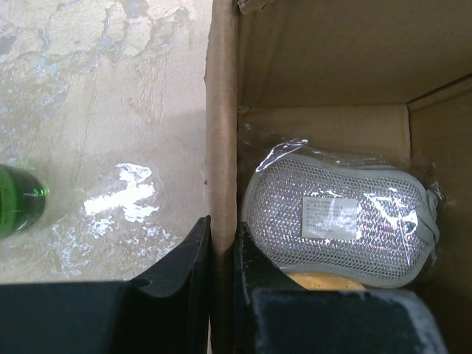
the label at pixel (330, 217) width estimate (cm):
4.0
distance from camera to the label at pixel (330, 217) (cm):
21.2
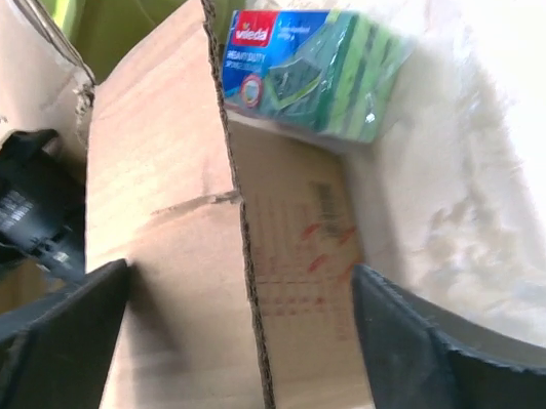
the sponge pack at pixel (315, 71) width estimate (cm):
7.3
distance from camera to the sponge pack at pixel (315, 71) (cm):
25.2
